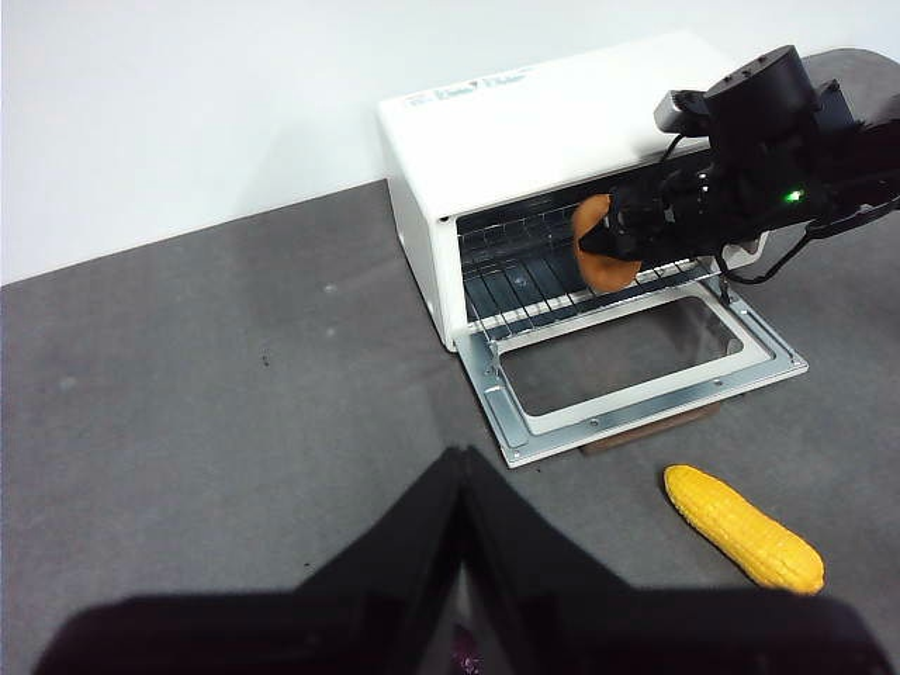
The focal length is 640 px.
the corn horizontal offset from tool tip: 23.2 cm to the right
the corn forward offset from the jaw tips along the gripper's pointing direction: 28.1 cm
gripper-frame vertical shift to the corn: 24.7 cm down
